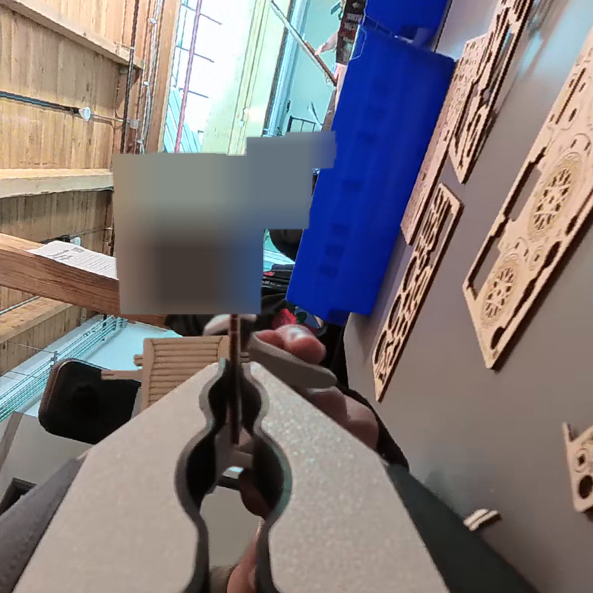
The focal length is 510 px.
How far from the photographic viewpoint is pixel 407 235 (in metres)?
0.546

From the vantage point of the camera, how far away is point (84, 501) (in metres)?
0.077

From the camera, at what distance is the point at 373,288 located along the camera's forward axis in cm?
63.1

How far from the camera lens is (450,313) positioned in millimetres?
337

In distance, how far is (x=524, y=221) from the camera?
0.872 feet

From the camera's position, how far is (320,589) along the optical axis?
0.065m

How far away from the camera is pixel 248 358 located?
0.177 metres

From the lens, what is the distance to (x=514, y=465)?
19.6 centimetres

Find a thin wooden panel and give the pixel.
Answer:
(233, 361)
